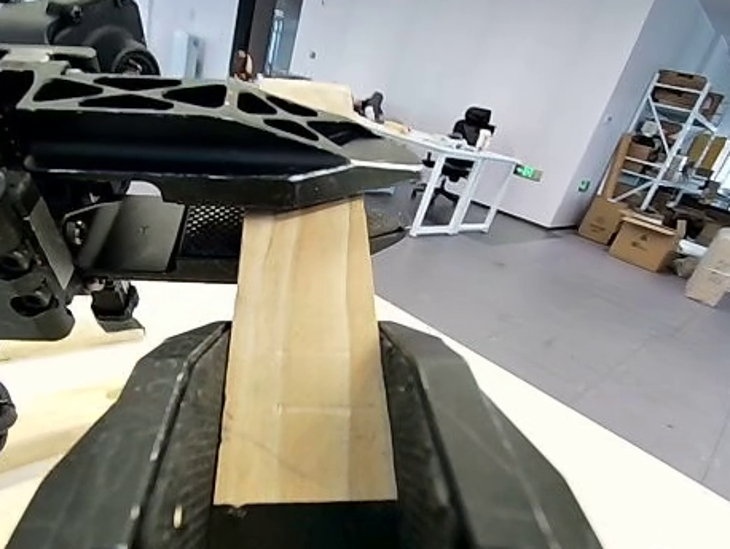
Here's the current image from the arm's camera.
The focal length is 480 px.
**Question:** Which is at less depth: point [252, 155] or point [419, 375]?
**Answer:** point [419, 375]

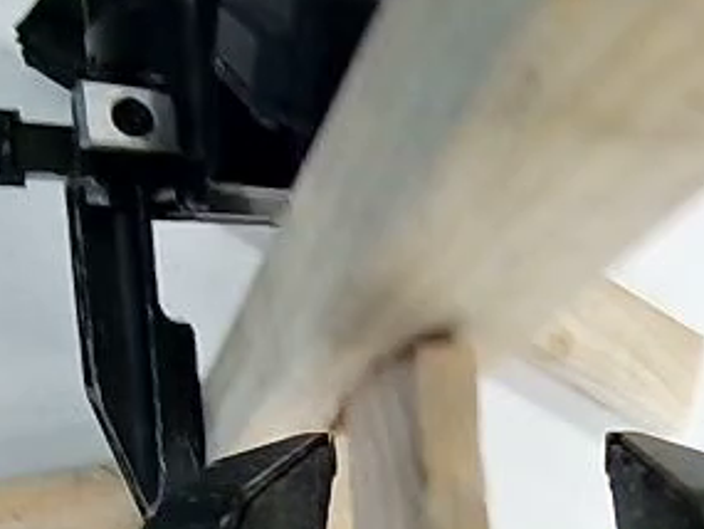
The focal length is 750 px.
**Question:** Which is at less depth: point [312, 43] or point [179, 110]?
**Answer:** point [312, 43]

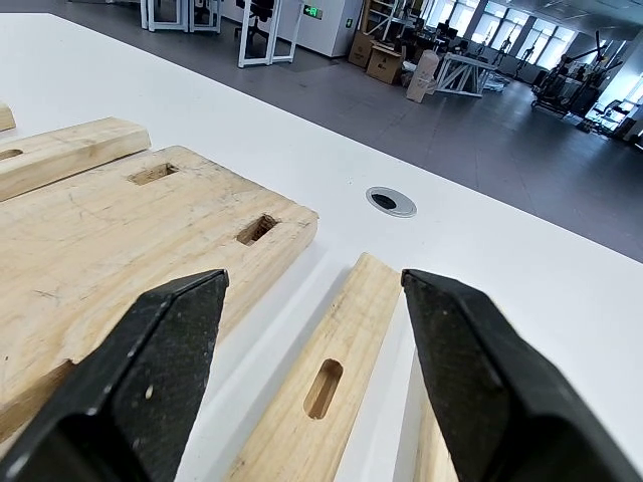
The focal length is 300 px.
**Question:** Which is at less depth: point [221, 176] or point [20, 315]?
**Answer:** point [20, 315]

